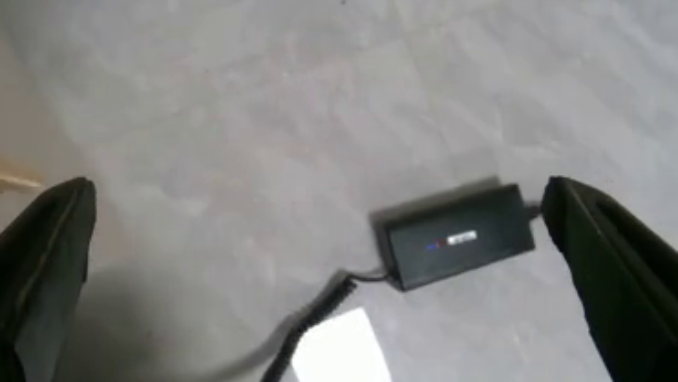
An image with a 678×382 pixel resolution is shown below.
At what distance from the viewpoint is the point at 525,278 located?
2.809ft

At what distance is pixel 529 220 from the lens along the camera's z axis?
2.787 feet

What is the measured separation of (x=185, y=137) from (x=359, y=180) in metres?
0.237

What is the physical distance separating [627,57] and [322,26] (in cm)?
44.1

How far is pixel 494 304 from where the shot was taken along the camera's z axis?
2.776 feet

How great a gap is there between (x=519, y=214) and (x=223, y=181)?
0.406 m

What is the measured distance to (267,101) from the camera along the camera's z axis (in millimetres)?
794

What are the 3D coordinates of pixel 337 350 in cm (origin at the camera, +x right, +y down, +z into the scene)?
(-0.4, 21.2, 79.4)

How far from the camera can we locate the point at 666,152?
0.899 m

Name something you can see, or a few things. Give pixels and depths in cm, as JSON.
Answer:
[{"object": "black adapter", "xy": [455, 233], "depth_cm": 82.2}]

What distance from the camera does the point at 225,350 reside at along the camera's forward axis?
0.761 meters

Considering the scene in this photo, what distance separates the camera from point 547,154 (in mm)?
871

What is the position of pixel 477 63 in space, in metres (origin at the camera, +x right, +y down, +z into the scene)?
(0.195, -0.181, 0.877)

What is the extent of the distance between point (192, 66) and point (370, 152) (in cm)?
26.3

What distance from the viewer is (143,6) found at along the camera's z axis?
76.7 centimetres
